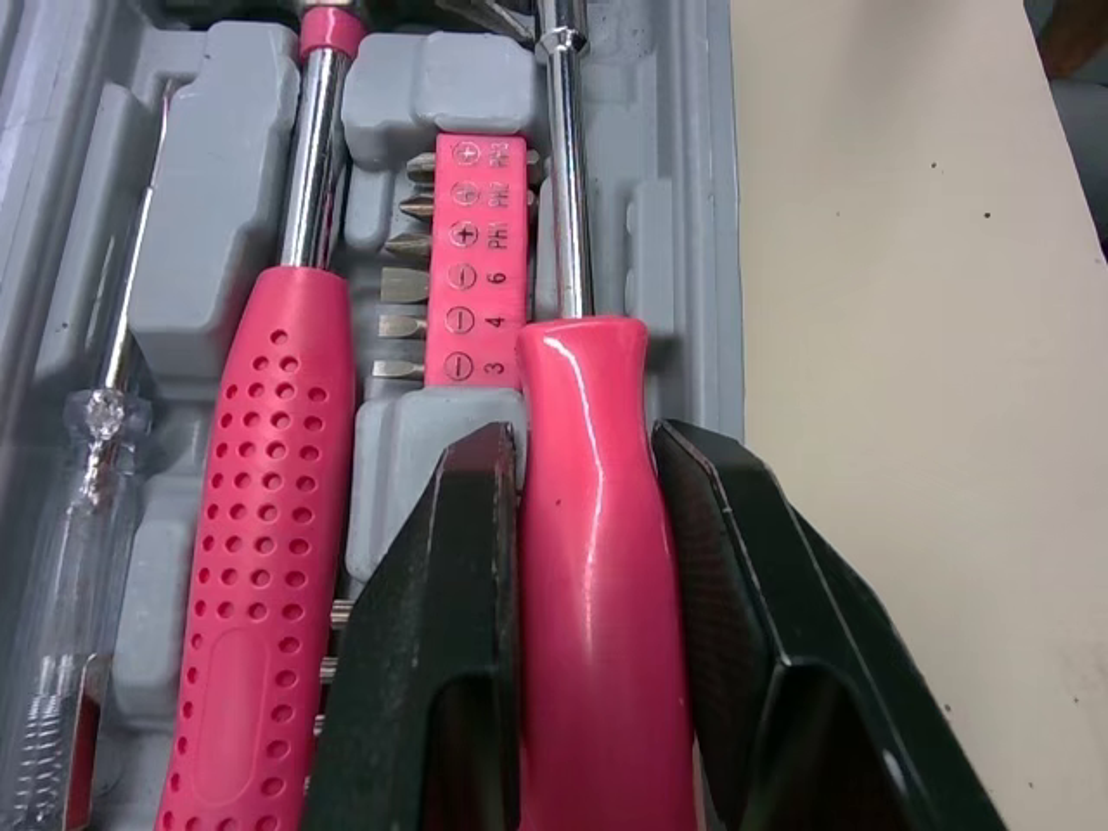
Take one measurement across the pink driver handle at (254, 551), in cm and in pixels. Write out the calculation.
True size ≈ 1.8 cm
Edges: (197, 544), (334, 563)
Size in the image = sqrt((334 - 197)^2 + (563 - 544)^2) = 138 px
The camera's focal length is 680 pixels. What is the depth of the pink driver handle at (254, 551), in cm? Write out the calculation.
Distance = focal length * true size / size in the image = 680 * 1.8 / 138 = 8.9 cm
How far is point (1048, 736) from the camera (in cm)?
11.0
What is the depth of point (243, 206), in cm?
10.4
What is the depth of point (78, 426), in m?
0.10
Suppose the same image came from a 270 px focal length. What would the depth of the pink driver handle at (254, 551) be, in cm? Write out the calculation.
Distance = focal length * true size / size in the image = 270 * 1.8 / 138 = 3.5 cm
